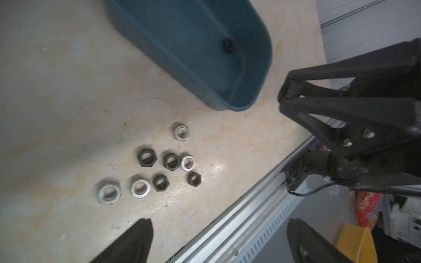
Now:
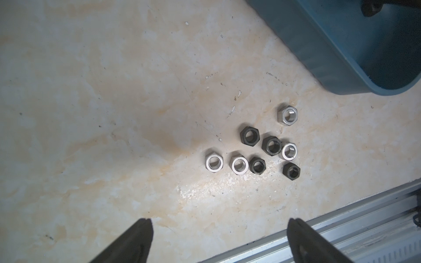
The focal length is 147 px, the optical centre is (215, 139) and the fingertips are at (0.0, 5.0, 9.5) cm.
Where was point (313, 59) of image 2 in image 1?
[190, 86]
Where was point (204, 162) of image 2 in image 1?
[97, 197]
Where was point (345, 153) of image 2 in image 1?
[235, 153]
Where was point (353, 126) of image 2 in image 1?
[235, 132]
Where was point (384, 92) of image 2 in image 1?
[237, 109]
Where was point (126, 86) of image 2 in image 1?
out of view
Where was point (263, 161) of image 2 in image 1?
[165, 178]
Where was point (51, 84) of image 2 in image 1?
out of view
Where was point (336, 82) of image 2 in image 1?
[211, 102]
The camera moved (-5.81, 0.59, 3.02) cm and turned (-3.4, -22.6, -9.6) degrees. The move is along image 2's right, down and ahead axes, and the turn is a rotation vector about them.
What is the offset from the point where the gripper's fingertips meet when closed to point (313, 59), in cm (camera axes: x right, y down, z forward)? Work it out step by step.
In image 1: (190, 86)
Lens distortion: small
Without the rotation = (190, 86) rotated by (3.4, 22.6, 9.6) degrees = (259, 76)
Shift in x = 259 - 313 = -54 px
Pixels from centre = 259 - 215 = 44 px
Depth = (focal length × move right - pixels from centre × move ahead) / shift = (147 × (-5.81) - 44 × 3.02) / (-54) = (-854.07 - 132.88) / (-54) = -986.95 / (-54) = 18.3 cm
Right of the camera ≈ 12.2 cm
Down from the camera ≈ -9.3 cm
From the fingertips = (right, down, depth) - fingertips = (12.2, -9.3, 18.3) - (0.0, 5.0, 9.5) = (12.2, -14.3, 8.8) cm
Between the fingers? no
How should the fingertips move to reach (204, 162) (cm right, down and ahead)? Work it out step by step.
In image 1: (97, 197)
Lens distortion: small
Without the rotation = (97, 197) rotated by (3.4, 22.6, 9.6) degrees = (168, 165)
Shift in x = 168 - 204 = -36 px
Pixels from centre = 168 - 215 = -47 px
Depth = (focal length × move right - pixels from centre × move ahead) / shift = (147 × (-5.81) - (-47) × 3.02) / (-36) = (-854.07 - (-141.94)) / (-36) = -712.13 / (-36) = 19.8 cm
Right of the camera = (x - centre x) × depth / focal length = (204 - 215) × 19.8 / 147 = -1.5 cm
Down from the camera = (y - centre y) × depth / focal length = (162 - 139) × 19.8 / 147 = 3.1 cm
From the fingertips = (right, down, depth) - fingertips = (-1.5, 3.1, 19.8) - (0.0, 5.0, 9.5) = (-1.5, -1.9, 10.3) cm
Between the fingers? no
